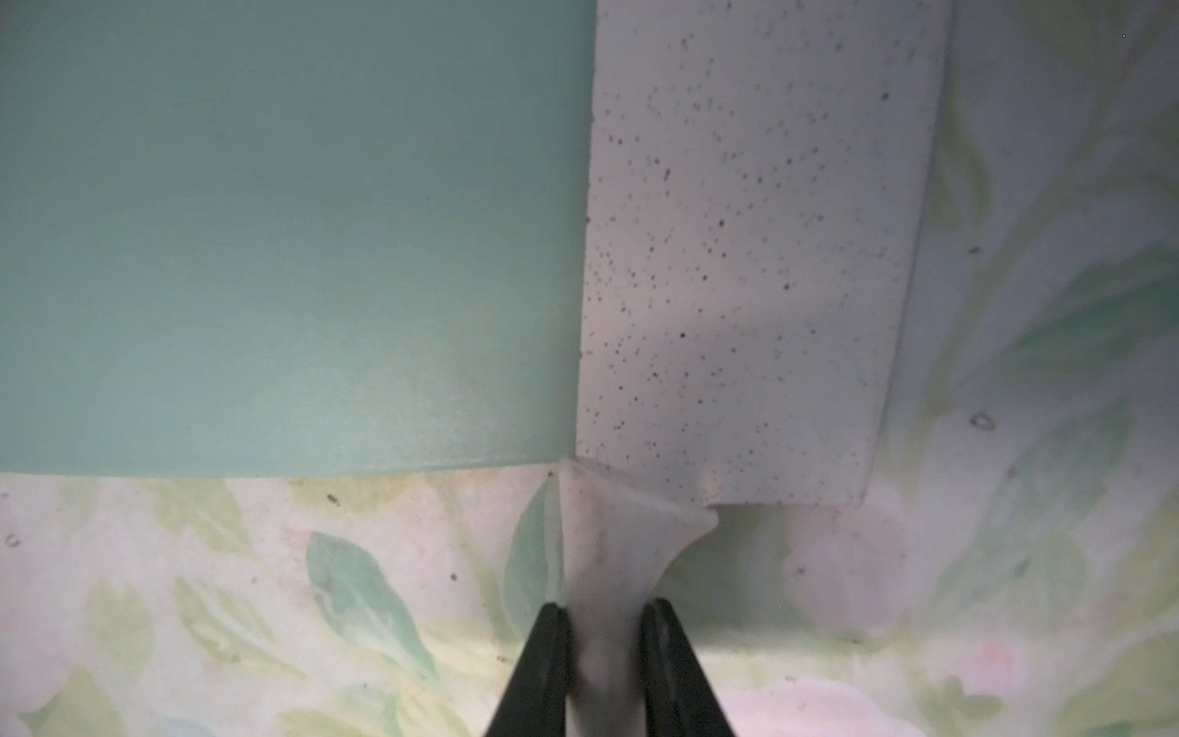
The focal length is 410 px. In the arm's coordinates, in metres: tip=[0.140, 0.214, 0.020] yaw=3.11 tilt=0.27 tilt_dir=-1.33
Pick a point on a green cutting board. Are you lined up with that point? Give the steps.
Green cutting board: pixel (292, 182)
Where the gripper would land: (590, 609)
Error right in the picture ≈ -0.063 m
Error up in the picture ≈ 0.088 m
Picture right, in the arm's axes = (cos(yaw), sin(yaw)) = (cos(3.11), sin(3.11)) = (-1.000, 0.032)
Picture up, in the arm's axes = (-sin(yaw), cos(yaw)) = (-0.032, -1.000)
Move = error right * picture right + error up * picture up = -0.063 * (-1.000, 0.032) + 0.088 * (-0.032, -1.000) = (0.060, -0.090) m
Target = tip + move = (0.140, 0.214) + (0.060, -0.090) = (0.200, 0.124) m
Distance to move = sqrt(0.060^2 + (-0.090)^2) = 0.108 m
Lined up (within 0.02 m)? 0.108 >= 0.02, so no
